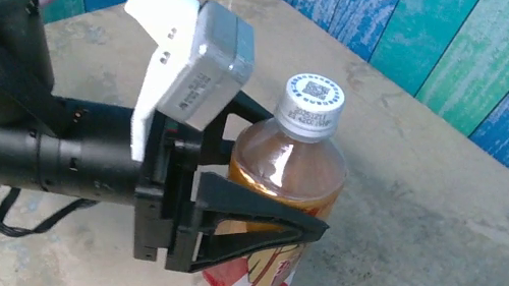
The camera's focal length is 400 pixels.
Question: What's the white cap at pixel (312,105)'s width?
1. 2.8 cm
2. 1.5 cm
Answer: 1.

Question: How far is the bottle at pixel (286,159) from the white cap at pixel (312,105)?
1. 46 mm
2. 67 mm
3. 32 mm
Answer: 3.

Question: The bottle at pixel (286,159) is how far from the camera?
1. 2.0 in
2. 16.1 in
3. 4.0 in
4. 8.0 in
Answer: 4.

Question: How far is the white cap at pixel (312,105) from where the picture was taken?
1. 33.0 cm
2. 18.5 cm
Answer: 2.

